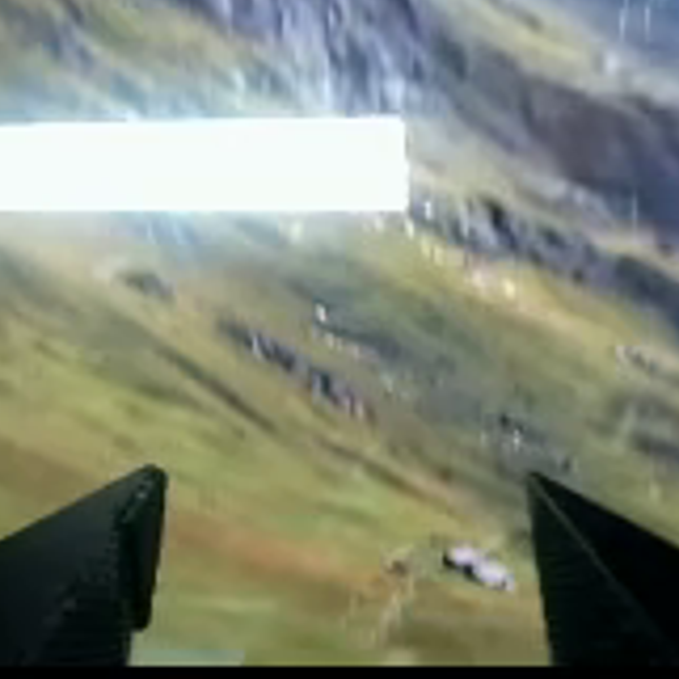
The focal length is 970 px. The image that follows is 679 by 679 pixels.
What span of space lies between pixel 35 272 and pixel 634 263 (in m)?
0.196

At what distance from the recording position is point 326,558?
34.8 centimetres

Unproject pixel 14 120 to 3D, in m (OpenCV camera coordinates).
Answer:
(-0.105, -0.071, 0.313)

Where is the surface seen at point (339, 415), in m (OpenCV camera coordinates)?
(0.000, 0.026, 0.326)

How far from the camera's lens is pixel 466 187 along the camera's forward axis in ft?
0.952

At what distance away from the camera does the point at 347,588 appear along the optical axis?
0.351 metres

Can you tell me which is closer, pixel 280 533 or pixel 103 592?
pixel 103 592

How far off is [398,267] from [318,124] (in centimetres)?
5.0

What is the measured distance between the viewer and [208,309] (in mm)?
322

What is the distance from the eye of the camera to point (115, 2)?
11.54 inches

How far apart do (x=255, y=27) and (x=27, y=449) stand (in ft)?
0.581

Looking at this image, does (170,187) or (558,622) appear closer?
(558,622)

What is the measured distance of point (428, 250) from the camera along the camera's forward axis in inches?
11.77

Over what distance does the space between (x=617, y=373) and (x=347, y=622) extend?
13.8 centimetres

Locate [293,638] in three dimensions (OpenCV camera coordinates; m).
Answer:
(-0.018, 0.115, 0.366)

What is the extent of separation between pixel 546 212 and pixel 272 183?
0.084 metres

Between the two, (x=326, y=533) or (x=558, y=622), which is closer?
(x=558, y=622)

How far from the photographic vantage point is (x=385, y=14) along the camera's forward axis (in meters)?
0.278

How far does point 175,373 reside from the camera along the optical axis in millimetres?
333

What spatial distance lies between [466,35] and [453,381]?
10.6cm

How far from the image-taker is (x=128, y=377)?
0.338 metres
